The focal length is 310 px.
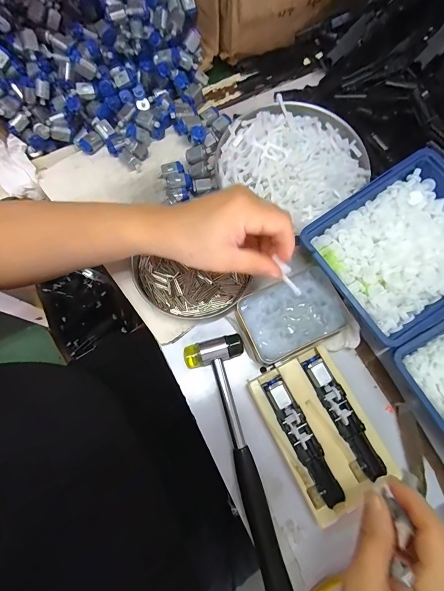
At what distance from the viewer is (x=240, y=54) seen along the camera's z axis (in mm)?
435

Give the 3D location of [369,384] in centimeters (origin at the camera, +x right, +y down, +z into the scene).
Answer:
(15.7, 9.5, 32.7)

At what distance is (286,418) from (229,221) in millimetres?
194

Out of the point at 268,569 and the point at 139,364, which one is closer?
the point at 268,569

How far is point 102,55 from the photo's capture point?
376 mm

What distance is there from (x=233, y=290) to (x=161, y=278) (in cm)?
8.3

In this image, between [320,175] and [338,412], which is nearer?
[338,412]

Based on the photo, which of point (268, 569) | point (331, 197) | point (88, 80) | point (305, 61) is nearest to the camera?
point (268, 569)

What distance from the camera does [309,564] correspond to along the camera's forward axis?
277 millimetres

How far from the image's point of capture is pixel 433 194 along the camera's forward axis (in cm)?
32.3

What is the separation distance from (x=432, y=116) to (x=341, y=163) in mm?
117

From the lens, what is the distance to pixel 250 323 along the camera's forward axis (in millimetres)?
320

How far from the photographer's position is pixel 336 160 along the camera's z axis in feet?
1.204

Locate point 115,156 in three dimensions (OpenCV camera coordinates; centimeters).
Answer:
(-13.7, -18.0, 39.7)

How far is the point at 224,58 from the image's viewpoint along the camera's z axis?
1.425 ft

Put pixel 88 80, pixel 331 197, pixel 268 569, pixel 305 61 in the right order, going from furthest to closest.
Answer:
pixel 305 61, pixel 88 80, pixel 331 197, pixel 268 569

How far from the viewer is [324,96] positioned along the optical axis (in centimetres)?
40.5

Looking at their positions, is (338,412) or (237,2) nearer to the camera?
(338,412)

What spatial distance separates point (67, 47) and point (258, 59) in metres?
0.256

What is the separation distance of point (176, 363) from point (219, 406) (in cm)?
6.4

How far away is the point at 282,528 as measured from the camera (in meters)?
0.284

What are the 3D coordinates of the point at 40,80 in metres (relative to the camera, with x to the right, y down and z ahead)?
(-0.220, -0.261, 0.372)

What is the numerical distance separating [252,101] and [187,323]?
0.331m
